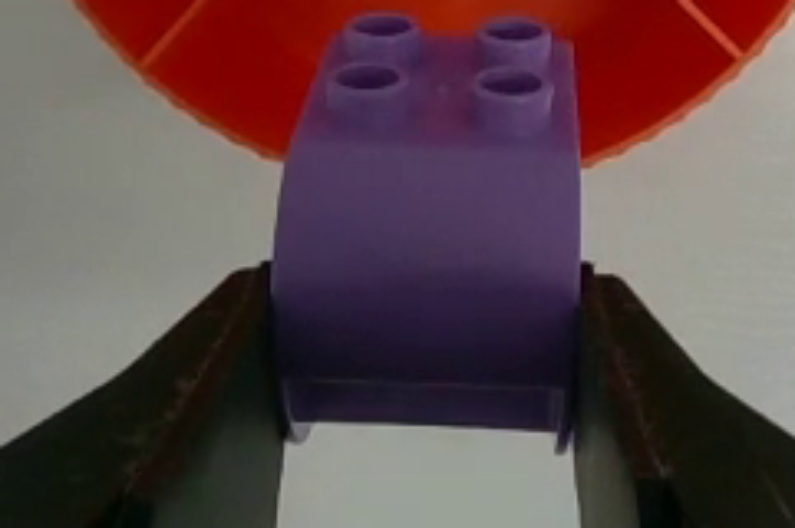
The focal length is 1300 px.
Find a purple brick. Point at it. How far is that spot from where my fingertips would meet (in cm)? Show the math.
Where the fingertips would meet: at (429, 297), depth: about 14.9 cm
Purple brick: at (427, 235), depth: about 14.0 cm
Ahead = object depth - fingertip depth = 14.0 - 14.9 = -0.9 cm
Right of the fingertips: about 0.0 cm
Down from the fingertips: about -0.8 cm
Straight-line distance = sqrt(ahead^2 + right^2 + down^2) = sqrt((-0.9)^2 + 0.0^2 + (-0.8)^2) = 1.2 cm
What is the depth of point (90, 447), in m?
0.09
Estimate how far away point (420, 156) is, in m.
0.14
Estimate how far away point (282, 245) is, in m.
0.14
